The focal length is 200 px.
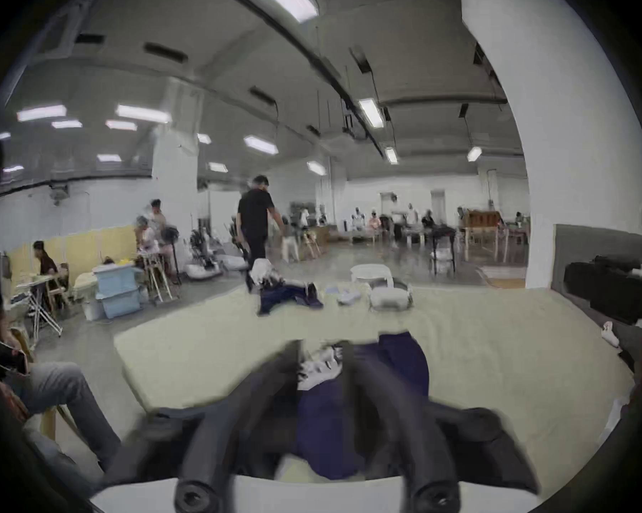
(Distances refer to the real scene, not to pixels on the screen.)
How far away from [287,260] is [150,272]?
9.738 feet

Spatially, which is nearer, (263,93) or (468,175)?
(263,93)

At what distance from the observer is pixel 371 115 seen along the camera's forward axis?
3.90m

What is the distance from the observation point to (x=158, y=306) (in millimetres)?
2106

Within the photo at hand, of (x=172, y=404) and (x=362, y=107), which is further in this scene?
(x=362, y=107)

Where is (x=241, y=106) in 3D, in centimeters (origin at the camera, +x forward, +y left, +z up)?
(420.2, 211.0, 404.4)

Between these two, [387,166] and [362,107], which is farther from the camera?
[387,166]

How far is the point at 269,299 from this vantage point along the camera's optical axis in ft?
3.00

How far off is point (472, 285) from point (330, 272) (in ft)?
7.67

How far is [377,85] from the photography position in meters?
4.41

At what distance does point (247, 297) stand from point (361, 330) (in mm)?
684

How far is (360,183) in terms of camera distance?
7653 millimetres

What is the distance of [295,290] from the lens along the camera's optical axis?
965mm

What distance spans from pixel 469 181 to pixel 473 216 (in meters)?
3.90

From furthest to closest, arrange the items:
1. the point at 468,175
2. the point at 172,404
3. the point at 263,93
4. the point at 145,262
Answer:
the point at 468,175
the point at 263,93
the point at 145,262
the point at 172,404

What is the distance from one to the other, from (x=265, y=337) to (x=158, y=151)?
475.0 cm

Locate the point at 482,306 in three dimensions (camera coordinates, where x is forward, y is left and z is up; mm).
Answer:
(681, -701, -213)

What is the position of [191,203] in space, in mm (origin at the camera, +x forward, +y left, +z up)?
(3728, 2797, 1150)

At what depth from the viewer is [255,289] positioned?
3.883 feet

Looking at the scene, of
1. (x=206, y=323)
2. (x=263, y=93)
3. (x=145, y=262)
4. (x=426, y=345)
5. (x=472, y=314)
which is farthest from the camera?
(x=263, y=93)

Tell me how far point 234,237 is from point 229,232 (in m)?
0.19

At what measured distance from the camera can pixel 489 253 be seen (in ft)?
12.16

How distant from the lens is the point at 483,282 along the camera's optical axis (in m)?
2.23
